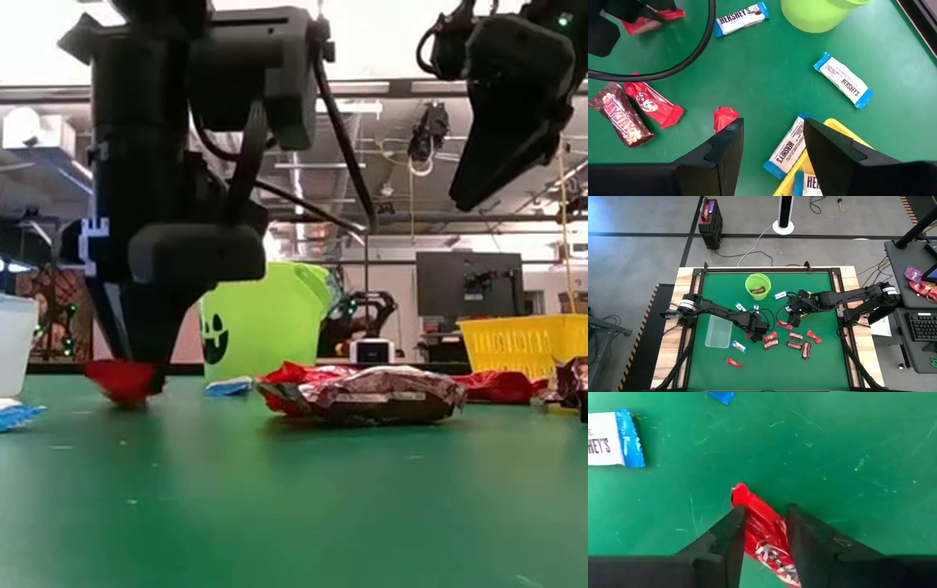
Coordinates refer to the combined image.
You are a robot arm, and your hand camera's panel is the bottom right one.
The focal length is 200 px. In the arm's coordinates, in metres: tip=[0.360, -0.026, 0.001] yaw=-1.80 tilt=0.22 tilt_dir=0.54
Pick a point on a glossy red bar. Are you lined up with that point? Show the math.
Glossy red bar: at (765, 538)
Spot straight below the gripper: (766, 512)
Error right in the picture: about 0.000 m
Error up in the picture: about -0.013 m
Picture right, in the arm's axes = (cos(yaw), sin(yaw)) = (cos(-1.80), sin(-1.80)) = (-0.227, -0.974)
Picture up, in the arm's axes = (-sin(yaw), cos(yaw)) = (0.974, -0.227)
Move = error right * picture right + error up * picture up = 0.000 * (-0.227, -0.974) + (-0.013) * (0.974, -0.227) = (-0.013, 0.003) m
Target = tip + move = (0.360, -0.026) + (-0.013, 0.003) = (0.347, -0.023) m
Length of the move = sqrt((-0.013)^2 + 0.003^2) = 0.013 m
Lined up (within 0.02 m)? 0.013 < 0.02, so yes
